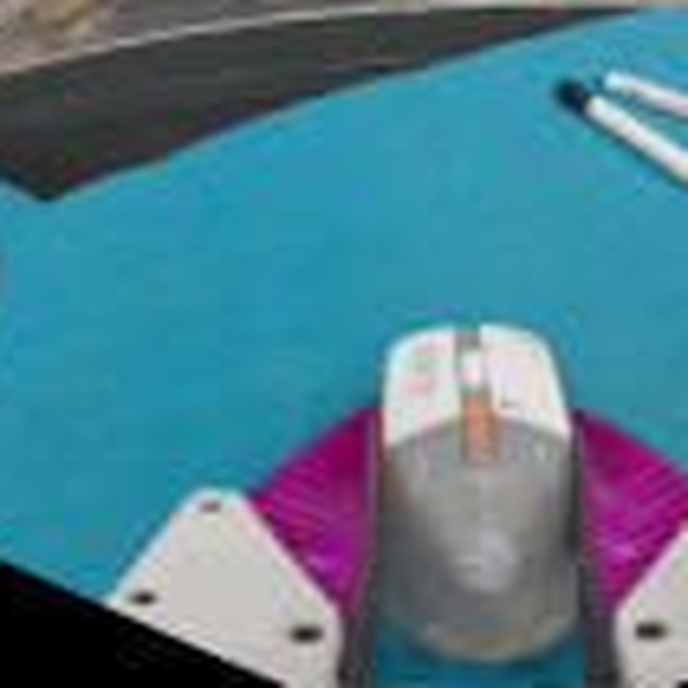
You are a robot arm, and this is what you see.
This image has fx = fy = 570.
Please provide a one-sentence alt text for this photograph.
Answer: A gripper with magenta fingers is positioned around a grey and white computer mouse, with two white pens lying farther away.
What's the range from the camera to the surface at (347, 321)? Use metres. Digits only.
Answer: 0.248
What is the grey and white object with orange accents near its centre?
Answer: It is a computer mouse.
How far back from the lens is the surface at (431, 535)? Use metres. Digits only.
Answer: 0.119
How far from the camera would you say the grey mouse at (477, 496) is? Use metres. Digits only.
Answer: 0.116
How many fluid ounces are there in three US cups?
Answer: There are 24 US fluid ounces in three US cups.
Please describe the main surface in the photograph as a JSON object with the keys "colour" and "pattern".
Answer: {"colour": "blue", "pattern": "plain"}
